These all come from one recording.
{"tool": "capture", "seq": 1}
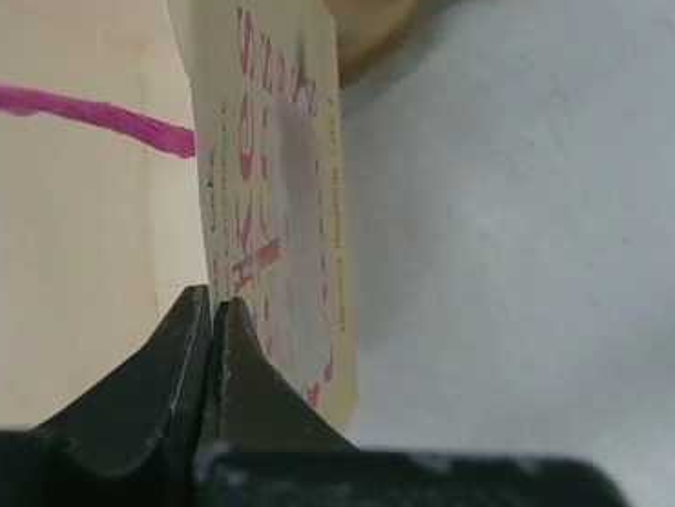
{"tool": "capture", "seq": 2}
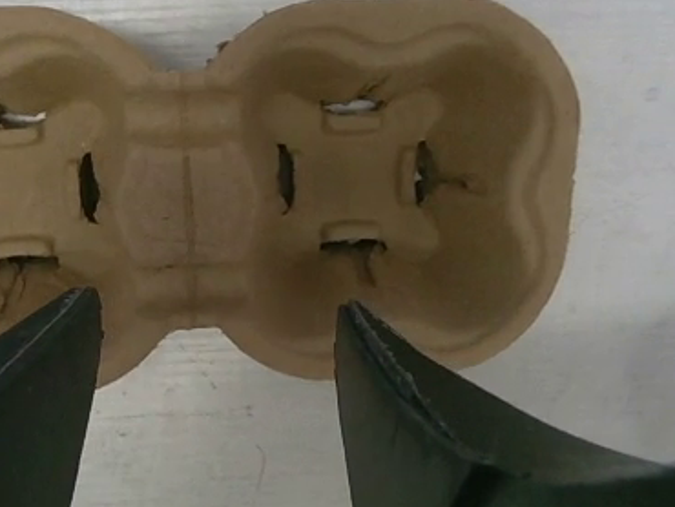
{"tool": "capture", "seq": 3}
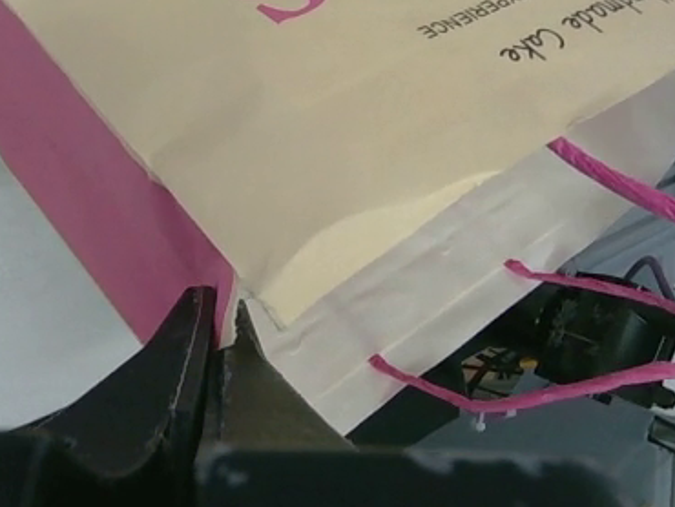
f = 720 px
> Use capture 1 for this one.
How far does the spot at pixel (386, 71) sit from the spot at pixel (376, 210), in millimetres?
90
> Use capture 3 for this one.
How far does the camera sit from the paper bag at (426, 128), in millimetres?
137
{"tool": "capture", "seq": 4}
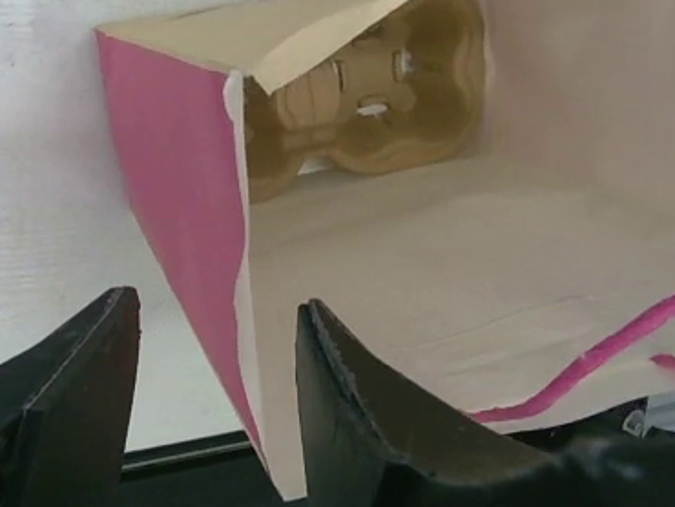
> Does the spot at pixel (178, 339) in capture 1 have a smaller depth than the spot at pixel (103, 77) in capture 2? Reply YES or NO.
YES.
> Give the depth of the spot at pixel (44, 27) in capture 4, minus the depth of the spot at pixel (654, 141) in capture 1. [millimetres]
-64
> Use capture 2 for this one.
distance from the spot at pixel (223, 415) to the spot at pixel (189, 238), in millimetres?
109
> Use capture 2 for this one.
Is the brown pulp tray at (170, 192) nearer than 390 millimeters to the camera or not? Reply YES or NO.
YES.
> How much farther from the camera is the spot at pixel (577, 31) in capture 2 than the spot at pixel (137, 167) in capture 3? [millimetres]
135
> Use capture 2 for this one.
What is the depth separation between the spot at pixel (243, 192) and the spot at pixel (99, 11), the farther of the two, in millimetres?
39
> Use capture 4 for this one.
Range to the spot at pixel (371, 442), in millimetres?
77
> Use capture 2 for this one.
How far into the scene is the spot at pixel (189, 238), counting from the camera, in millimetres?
193
